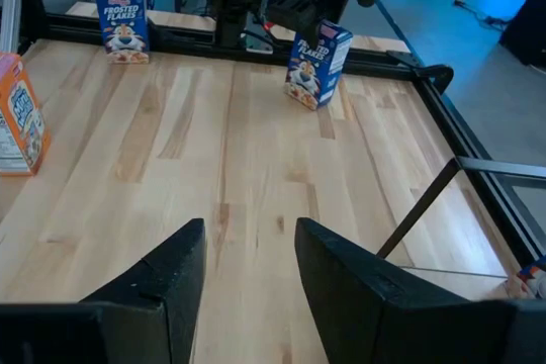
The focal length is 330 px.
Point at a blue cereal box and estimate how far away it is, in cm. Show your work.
Position in the image: (314, 67)
Edge pixels: (301, 103), (329, 21)
Apparent span = √((329 - 301)² + (103 - 21)²) = 87 px
Physical span ≈ 13.0 cm
Depth = focal length · physical span / apparent span = 330 · 13.0 / 87 = 49.3 cm
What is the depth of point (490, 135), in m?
2.074
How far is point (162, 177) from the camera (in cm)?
41.6
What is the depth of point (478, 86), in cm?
251.5
